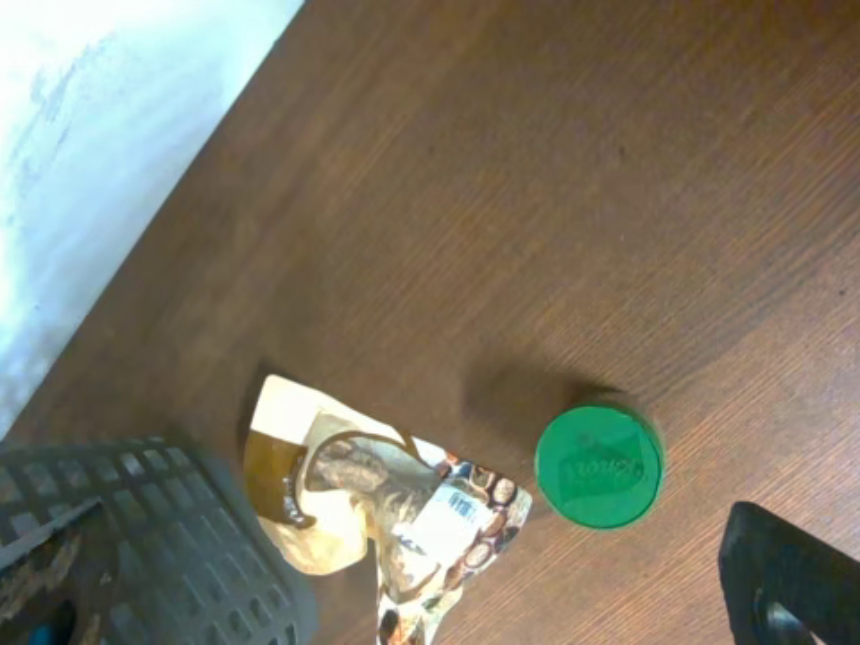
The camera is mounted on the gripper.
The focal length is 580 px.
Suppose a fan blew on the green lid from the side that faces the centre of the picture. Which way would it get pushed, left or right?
Right

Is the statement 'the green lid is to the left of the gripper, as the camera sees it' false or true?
False

